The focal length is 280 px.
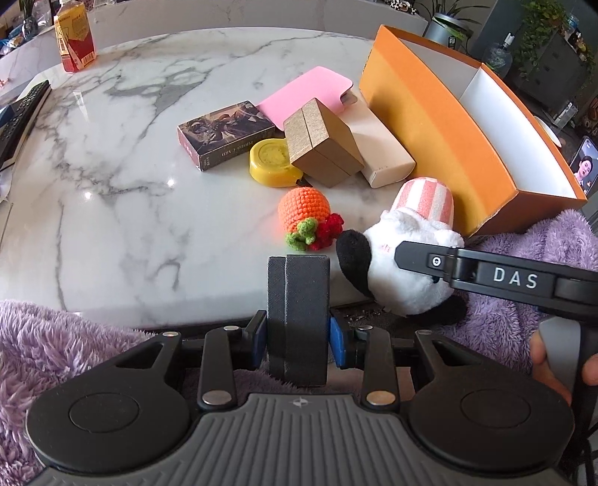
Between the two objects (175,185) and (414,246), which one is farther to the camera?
(175,185)

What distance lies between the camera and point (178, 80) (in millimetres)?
325

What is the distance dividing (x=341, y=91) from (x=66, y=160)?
33.6 cm

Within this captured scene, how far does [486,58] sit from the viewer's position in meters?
1.664

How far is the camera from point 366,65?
0.338 m

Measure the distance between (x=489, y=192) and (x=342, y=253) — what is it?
134mm

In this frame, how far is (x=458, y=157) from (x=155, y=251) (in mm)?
279

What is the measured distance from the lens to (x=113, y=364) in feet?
0.207

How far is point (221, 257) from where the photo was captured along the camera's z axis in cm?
22.3

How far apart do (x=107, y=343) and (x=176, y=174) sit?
0.189m

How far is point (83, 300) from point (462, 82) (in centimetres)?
61.2

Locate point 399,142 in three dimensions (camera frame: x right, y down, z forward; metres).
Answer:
(0.119, -0.127, 0.299)

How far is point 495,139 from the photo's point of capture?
13.88 inches

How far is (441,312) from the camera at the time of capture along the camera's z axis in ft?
0.660

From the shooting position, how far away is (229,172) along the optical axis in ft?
0.859

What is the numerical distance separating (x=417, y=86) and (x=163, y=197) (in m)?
0.285

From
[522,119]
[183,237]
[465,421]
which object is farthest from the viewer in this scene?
[522,119]

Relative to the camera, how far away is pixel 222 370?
2.81 inches

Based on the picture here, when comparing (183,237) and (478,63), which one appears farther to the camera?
(478,63)

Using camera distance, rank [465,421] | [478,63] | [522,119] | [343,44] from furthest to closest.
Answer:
1. [343,44]
2. [478,63]
3. [522,119]
4. [465,421]

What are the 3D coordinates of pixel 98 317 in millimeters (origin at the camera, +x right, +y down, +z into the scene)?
(-164, 55, 180)

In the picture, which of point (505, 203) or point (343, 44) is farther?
point (343, 44)

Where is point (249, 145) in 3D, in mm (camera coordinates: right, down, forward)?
(-51, -106, 270)
